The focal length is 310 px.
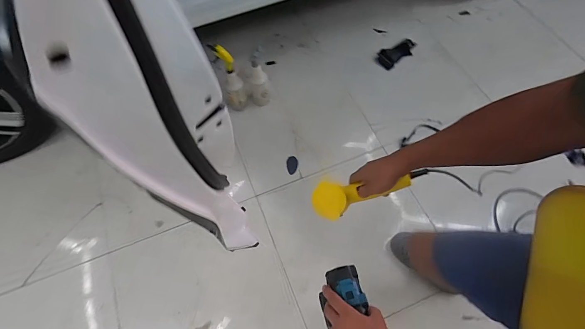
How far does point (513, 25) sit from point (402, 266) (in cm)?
151.3

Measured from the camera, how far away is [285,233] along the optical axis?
1.27 metres

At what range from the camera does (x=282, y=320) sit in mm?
1114

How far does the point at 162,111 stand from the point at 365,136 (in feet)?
3.96

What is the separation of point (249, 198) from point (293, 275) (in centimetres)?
35.0

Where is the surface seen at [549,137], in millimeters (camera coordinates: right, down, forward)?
(327, -35, 393)

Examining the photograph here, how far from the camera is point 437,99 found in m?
1.49

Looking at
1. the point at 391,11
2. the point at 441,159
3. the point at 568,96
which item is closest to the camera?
the point at 568,96

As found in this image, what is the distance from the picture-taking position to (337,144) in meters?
1.41

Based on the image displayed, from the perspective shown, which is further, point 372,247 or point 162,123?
point 372,247

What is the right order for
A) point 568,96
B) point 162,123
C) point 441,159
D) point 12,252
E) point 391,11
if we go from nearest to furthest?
point 162,123 < point 568,96 < point 441,159 < point 12,252 < point 391,11

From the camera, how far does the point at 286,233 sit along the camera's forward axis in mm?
1266

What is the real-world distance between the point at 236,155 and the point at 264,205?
24.9 centimetres

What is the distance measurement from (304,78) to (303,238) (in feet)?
2.54

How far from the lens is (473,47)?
1.66m

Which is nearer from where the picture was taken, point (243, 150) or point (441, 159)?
point (441, 159)

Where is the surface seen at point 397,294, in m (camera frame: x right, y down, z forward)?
(0.384, 0.475, 1.127)

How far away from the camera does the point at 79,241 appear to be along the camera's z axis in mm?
1296

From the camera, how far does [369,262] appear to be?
121.9 centimetres

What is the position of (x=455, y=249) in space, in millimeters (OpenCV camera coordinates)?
(335, 173, 633)

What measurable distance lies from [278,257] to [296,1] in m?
1.13

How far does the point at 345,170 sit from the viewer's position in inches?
52.97

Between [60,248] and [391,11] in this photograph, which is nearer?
[60,248]
